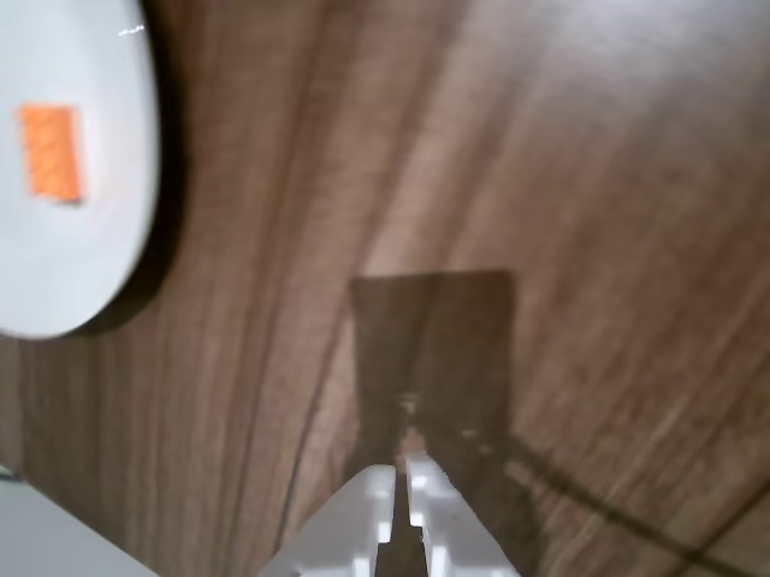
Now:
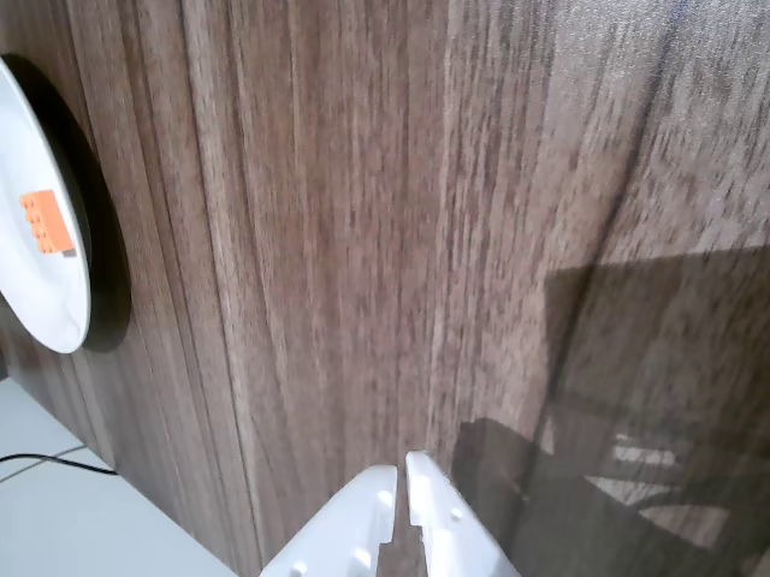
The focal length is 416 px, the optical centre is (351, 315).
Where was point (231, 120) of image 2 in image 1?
[476, 130]
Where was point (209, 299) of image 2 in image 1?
[321, 317]
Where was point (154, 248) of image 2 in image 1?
[243, 233]
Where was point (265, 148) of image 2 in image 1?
[518, 178]
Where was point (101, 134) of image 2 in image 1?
[204, 63]
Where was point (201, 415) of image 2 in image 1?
[235, 440]
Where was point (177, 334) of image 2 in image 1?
[236, 343]
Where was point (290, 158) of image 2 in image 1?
[554, 201]
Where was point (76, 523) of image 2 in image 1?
out of view
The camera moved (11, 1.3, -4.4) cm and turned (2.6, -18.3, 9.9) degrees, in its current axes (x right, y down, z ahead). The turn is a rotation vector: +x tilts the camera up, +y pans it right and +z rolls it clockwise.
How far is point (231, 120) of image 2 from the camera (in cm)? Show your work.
In image 1: (476, 130)
Lens distortion: small
With the camera's turn undone = (476, 130) rotated by (-2.6, 18.3, -9.9) degrees = (597, 93)
Disparity in x = 597 - 231 = 366 px
Pixels from centre = 597 - 351 = 246 px
Depth = (focal length * move right - pixels from centre * move ahead) / disparity = (416 * 11 - 246 * (-4.4)) / 366 = (4576 - (-1082.4)) / 366 = 5658.4 / 366 = 15.5 cm
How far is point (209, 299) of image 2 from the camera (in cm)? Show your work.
In image 1: (321, 317)
Lens distortion: small
With the camera's turn undone = (321, 317) rotated by (-2.6, 18.3, -9.9) degrees = (458, 330)
Disparity in x = 458 - 209 = 249 px
Pixels from centre = 458 - 351 = 107 px
Depth = (focal length * move right - pixels from centre * move ahead) / disparity = (416 * 11 - 107 * (-4.4)) / 249 = (4576 - (-470.8)) / 249 = 5046.8 / 249 = 20.3 cm
